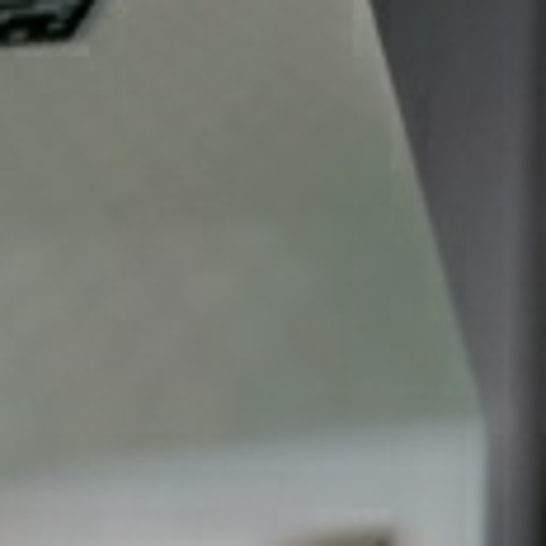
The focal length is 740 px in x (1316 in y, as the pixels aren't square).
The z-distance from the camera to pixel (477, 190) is 17.3 cm.
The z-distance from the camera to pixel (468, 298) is 17.9 cm.
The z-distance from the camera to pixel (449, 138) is 17.0 cm.
